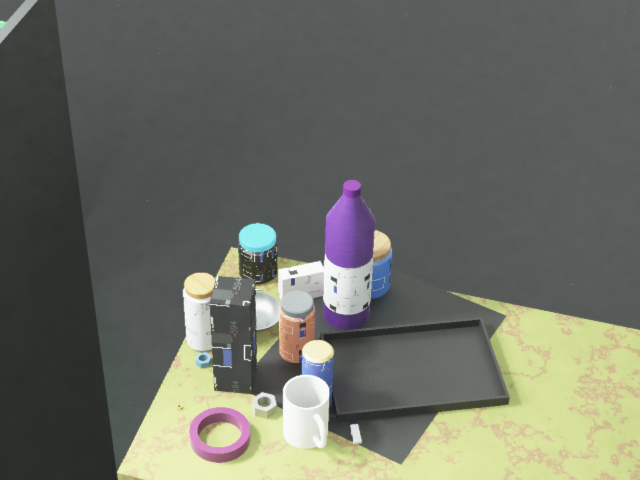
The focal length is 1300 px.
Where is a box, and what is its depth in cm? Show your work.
Position in the image: (234, 334)
Endpoints: (211, 335), (256, 335)
Apparent size = 256 − 211 = 45 px
True size ≈ 7.9 cm
Distance from the camera = focal length × true size ÷ apparent size = 1300 × 7.9 ÷ 45 = 228.2 cm
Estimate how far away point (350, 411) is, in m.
2.248
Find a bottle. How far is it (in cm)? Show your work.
Position in the image: (348, 260)
Endpoints: (325, 253), (372, 256)
Apparent size = √((372 − 325)² + (256 − 253)²) = 47 px
True size ≈ 8.4 cm
Distance from the camera = focal length × true size ÷ apparent size = 1300 × 8.4 ÷ 47 = 232.3 cm
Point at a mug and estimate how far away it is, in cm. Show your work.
Position in the image: (306, 412)
Endpoints: (306, 375), (306, 448)
Apparent size = 448 − 375 = 73 px
True size ≈ 12.4 cm
Distance from the camera = focal length × true size ÷ apparent size = 1300 × 12.4 ÷ 73 = 220.8 cm
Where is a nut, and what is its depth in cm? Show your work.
Position in the image: (264, 410)
Endpoints: (263, 393), (266, 418)
Apparent size = √((266 − 263)² + (418 − 393)²) = 25 px
True size ≈ 4.6 cm
Distance from the camera = focal length × true size ÷ apparent size = 1300 × 4.6 ÷ 25 = 239.2 cm
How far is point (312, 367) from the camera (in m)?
2.193
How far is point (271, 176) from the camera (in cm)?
414.2
